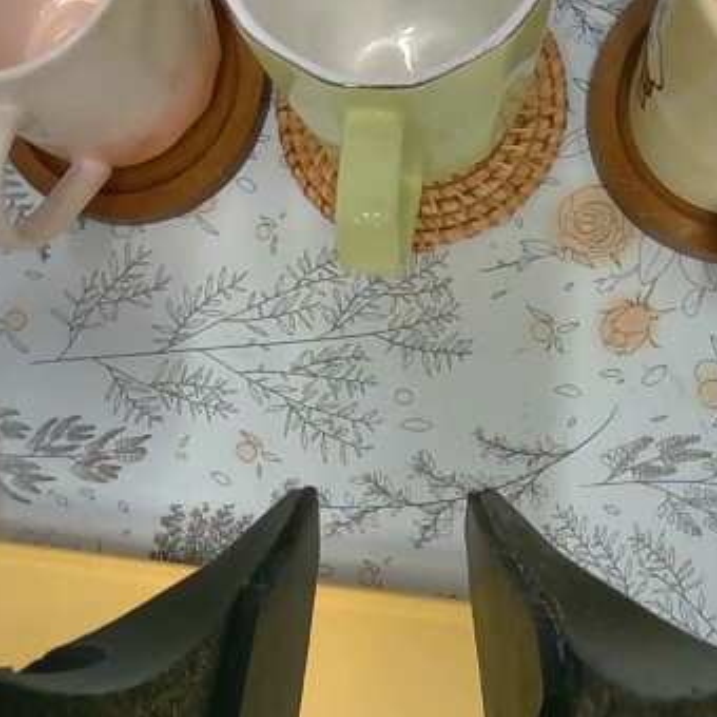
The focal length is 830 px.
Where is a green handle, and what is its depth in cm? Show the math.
Position in the image: (380, 157)
Edge pixels: (373, 272), (384, 110)
Span in pixels = √((384 - 373)² + (272 - 110)²) = 162 px
Actual span ≈ 3.9 cm
Depth = focal length × actual span / span in pixels = 830 × 3.9 / 162 = 20.0 cm
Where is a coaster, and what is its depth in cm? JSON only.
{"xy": [475, 199], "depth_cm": 29.7}
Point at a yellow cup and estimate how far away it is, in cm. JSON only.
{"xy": [391, 9], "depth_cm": 28.3}
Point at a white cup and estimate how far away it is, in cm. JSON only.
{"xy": [53, 7], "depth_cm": 30.8}
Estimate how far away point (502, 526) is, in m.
0.12
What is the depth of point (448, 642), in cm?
29.3
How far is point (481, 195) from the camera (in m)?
0.30
